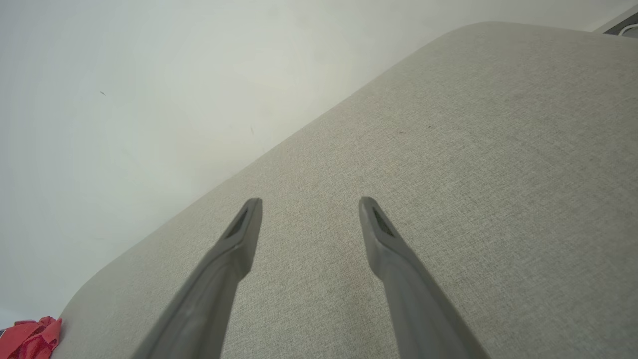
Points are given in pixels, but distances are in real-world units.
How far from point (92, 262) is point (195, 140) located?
1.811 feet

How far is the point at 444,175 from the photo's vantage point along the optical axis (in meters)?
0.199

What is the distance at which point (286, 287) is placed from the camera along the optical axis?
0.208m

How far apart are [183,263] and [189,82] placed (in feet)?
1.176

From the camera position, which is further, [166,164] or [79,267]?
[79,267]

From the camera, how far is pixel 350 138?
11.83 inches

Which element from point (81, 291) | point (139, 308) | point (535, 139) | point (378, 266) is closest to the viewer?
point (378, 266)

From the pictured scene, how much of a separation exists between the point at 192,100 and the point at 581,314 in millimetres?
603

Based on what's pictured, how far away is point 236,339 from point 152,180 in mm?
536

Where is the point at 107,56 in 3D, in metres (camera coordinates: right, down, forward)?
(-0.390, -0.228, 0.435)

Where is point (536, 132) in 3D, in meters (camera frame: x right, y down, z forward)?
(0.170, -0.036, 0.182)

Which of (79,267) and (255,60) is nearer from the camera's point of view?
(255,60)

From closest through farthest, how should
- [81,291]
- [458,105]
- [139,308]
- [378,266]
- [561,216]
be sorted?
[378,266] → [561,216] → [458,105] → [139,308] → [81,291]

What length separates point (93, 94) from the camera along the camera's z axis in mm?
465

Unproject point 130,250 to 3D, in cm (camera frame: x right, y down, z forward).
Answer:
(-36.8, 14.1, 47.1)

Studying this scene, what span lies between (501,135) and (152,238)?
1.741ft

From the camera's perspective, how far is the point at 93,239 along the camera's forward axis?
2.186 feet

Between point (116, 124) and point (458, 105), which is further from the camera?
point (116, 124)

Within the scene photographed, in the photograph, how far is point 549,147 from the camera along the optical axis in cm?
17.0

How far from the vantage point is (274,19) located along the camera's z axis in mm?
448

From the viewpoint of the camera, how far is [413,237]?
0.179m

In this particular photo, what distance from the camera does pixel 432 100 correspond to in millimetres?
269

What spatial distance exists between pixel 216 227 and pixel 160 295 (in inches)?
4.04
